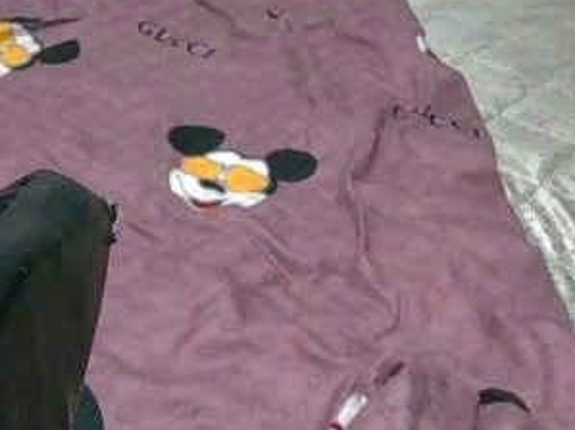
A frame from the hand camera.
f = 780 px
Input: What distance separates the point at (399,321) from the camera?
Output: 56.4 centimeters
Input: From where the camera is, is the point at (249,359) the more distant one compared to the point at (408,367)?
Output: yes
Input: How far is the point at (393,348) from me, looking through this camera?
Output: 54.5 centimeters
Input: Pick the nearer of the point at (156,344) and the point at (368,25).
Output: the point at (156,344)
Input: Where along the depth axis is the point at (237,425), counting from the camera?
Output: 49.2 centimeters
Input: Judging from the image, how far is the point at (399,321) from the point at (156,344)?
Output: 17.1 centimeters
